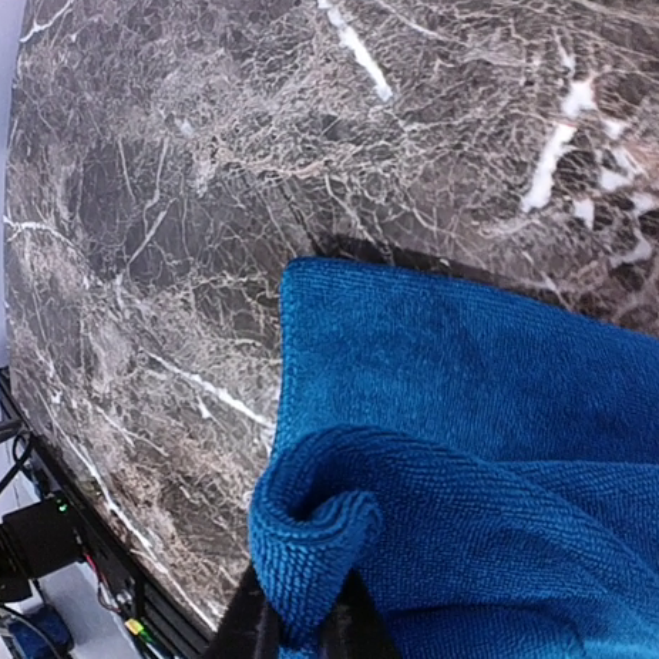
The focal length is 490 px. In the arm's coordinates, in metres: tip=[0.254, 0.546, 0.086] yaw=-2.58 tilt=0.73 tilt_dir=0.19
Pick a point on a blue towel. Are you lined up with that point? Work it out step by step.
Blue towel: pixel (537, 477)
Spot straight below the gripper: (435, 454)
Offset right in the picture: about 0.038 m
Offset up in the picture: about 0.017 m (as if seen from straight overhead; perspective puts the point's pixel below the landing spot)
Picture right, in the arm's axes = (cos(yaw), sin(yaw)) = (cos(-2.58), sin(-2.58)) = (-0.846, -0.533)
Picture up, in the arm's axes = (-sin(yaw), cos(yaw)) = (0.533, -0.846)
Move = offset right * picture right + offset up * picture up = 0.038 * (-0.846, -0.533) + 0.017 * (0.533, -0.846) = (-0.023, -0.035) m
New position = tip + move = (0.254, 0.546) + (-0.023, -0.035) = (0.231, 0.511) m
Distance to move = sqrt((-0.023)^2 + (-0.035)^2) = 0.042 m
Lined up (within 0.02 m)? 0.042 >= 0.02, so no
